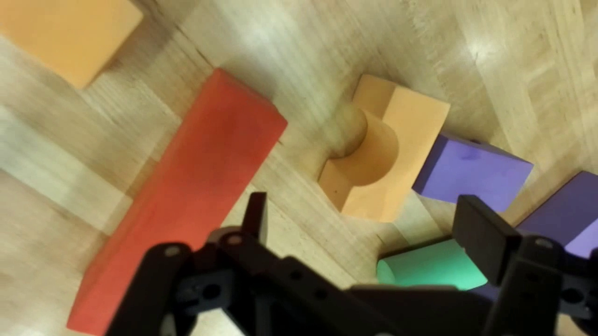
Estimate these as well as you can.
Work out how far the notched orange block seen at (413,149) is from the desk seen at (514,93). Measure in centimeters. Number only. 11.1
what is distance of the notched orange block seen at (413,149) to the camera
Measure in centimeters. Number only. 18.5
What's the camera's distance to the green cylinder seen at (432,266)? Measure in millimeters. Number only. 248
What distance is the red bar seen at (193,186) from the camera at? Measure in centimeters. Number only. 16.1
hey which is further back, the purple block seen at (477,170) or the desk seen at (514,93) desk
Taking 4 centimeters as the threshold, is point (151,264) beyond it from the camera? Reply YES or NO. YES
